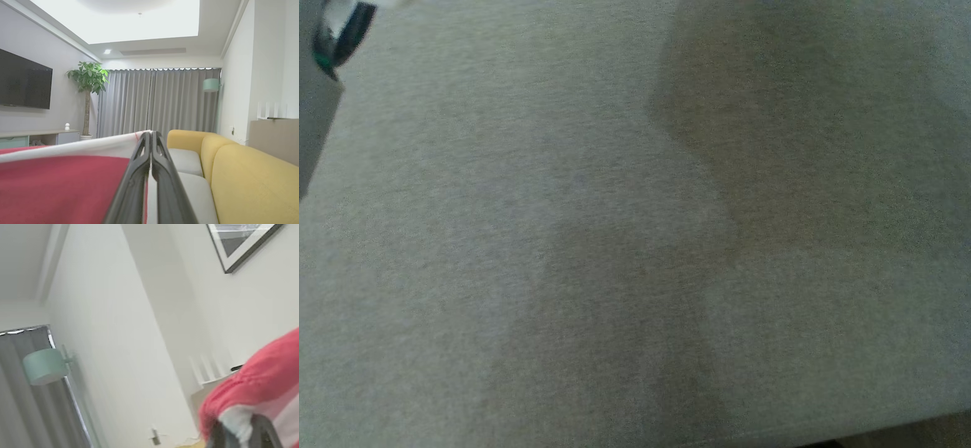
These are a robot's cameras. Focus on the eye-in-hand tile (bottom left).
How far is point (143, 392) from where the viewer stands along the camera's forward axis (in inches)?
88.19

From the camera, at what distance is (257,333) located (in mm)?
1704

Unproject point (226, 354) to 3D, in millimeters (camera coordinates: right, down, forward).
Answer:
(392, 91, 1946)

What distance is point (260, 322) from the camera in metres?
1.69

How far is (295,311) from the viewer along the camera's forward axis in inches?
58.61

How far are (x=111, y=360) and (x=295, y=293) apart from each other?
141.4 centimetres

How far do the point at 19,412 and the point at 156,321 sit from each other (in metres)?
1.97

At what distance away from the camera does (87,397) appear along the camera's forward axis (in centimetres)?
323.4

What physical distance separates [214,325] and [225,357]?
0.577ft

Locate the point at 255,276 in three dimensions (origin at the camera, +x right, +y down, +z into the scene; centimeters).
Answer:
(46.3, -26.8, 168.0)

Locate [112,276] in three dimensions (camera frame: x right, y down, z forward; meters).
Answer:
(-0.191, -0.323, 2.285)

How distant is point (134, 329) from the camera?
85.97 inches

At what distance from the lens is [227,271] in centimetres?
177.6

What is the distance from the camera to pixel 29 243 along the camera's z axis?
3.06 metres

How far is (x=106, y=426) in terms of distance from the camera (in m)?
2.96
